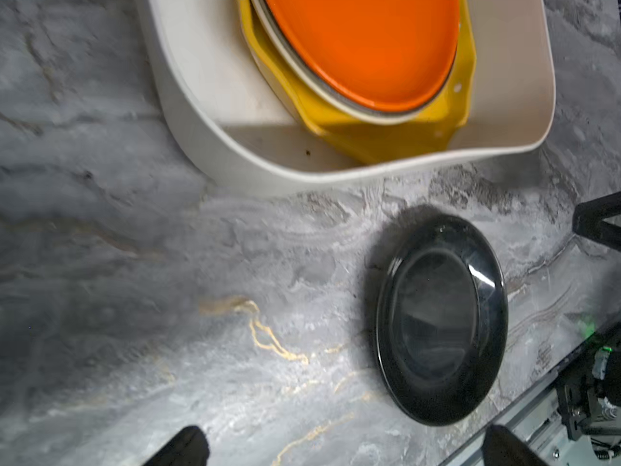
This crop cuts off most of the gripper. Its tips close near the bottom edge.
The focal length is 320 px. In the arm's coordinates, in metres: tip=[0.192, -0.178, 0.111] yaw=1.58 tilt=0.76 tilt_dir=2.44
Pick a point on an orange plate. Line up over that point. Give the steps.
Orange plate: pixel (374, 36)
Spot straight below the gripper: (245, 370)
Gap right in the image ≈ 0.068 m
Gap up in the image ≈ 0.189 m
Image right, in the arm's axes = (cos(yaw), sin(yaw)) = (cos(1.58), sin(1.58)) = (-0.009, 1.000)
Image up, in the arm's axes = (-sin(yaw), cos(yaw)) = (-1.000, -0.009)
Move = gap right × image right + gap up × image up = 0.068 × (-0.009, 1.000) + 0.189 × (-1.000, -0.009) = (-0.190, 0.066) m
New position = tip + move = (0.192, -0.178) + (-0.190, 0.066) = (0.002, -0.112) m
Length of the move = √((-0.190)² + 0.066²) = 0.201 m
Lined up before the move (within 0.02 m)? 0.201 ≥ 0.02, so no
